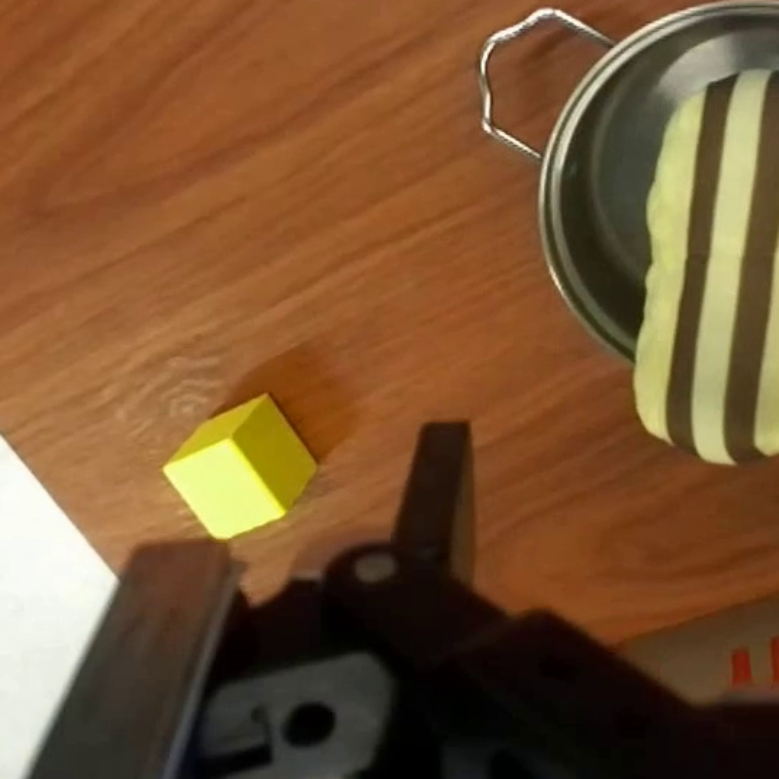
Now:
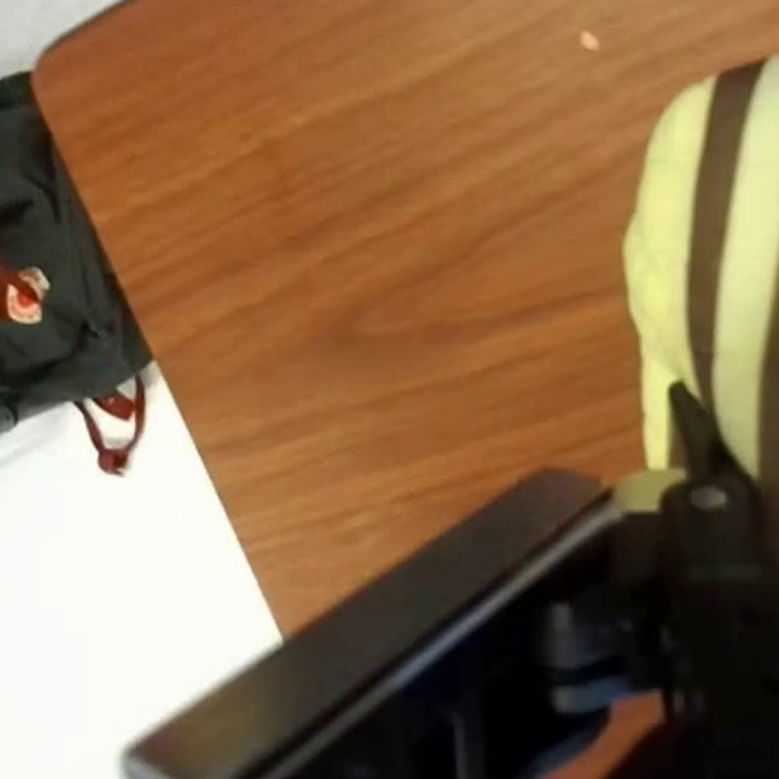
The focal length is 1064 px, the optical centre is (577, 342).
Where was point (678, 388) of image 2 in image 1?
moved
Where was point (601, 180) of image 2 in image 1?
[251, 5]
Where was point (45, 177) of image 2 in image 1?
out of view
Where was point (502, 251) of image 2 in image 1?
[173, 98]
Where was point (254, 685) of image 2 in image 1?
on the gripper
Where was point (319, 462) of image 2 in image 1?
[57, 343]
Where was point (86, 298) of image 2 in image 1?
out of view
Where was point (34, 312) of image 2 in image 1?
out of view
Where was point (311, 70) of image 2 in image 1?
out of view
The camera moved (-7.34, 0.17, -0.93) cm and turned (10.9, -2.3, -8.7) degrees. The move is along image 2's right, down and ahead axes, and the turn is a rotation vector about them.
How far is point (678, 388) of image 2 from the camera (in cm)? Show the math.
Same point in image 1: it moved, so can't triangulate
Depth ≈ 16.3 cm
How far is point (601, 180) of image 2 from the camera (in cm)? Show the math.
Same point in image 1: (251, 5)
Lens distortion: small
Without the rotation = (251, 5) rotated by (-10.9, 2.3, 8.7) degrees = (347, 180)
Shift in x = 347 − 601 = -254 px
Pixels from centre = 347 − 577 = -230 px
Depth = (focal length × move right − pixels from centre × move ahead) / shift = (1064 × (-7.34) − (-230) × (-0.93)) / (-254) = (-7809.76 − 213.9) / (-254) = -8023.66 / (-254) = 31.6 cm
